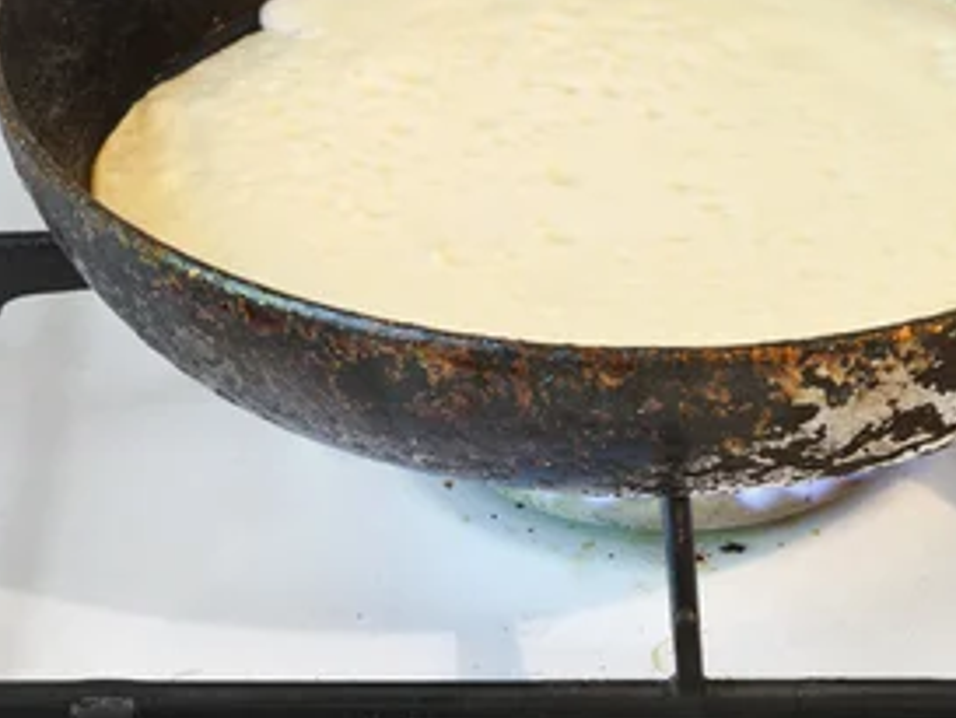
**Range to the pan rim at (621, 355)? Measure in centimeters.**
approx. 67.0 centimeters

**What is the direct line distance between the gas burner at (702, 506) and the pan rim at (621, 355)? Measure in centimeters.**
approx. 9.6 centimeters

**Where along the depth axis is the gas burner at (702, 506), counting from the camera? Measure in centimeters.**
approx. 75.8 centimeters

